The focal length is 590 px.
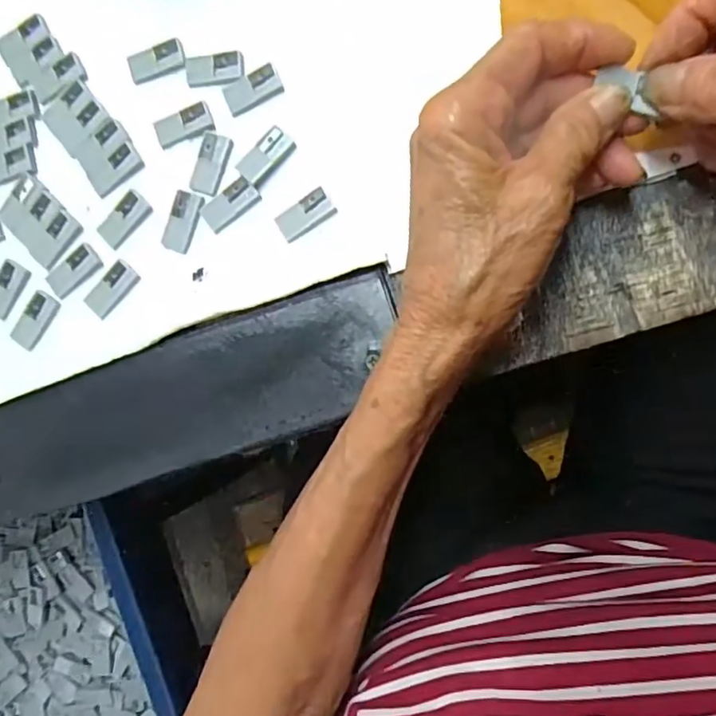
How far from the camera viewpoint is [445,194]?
0.622 ft

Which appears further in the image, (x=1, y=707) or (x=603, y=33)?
(x=1, y=707)

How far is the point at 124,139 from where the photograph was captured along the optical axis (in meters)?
0.281

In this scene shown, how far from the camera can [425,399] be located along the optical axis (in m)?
0.202

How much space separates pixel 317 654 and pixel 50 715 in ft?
1.157

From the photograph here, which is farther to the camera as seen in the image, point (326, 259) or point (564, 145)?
point (326, 259)

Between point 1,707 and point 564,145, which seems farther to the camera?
point 1,707

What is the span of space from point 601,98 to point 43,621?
1.655ft

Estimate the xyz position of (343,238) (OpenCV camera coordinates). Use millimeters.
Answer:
(-7, -53, 263)

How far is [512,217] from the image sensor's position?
18.5 centimetres

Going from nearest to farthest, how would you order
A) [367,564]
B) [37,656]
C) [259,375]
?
[367,564] < [259,375] < [37,656]

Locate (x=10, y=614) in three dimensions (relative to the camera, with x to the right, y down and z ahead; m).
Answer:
(-0.270, 0.199, 0.458)

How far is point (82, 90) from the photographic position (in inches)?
11.23

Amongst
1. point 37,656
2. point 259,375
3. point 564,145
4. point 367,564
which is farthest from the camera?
point 37,656

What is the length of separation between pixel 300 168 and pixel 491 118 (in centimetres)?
10.9

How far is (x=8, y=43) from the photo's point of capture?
0.950 ft

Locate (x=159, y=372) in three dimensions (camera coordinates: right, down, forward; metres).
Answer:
(-0.090, 0.007, 0.266)

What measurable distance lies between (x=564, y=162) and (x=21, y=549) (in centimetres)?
47.6

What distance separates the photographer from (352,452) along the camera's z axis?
0.706 feet

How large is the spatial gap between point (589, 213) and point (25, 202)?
26.5 centimetres

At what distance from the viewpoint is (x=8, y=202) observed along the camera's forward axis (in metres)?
0.289

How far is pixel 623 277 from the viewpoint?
0.251 m

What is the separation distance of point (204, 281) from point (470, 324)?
13.7 cm
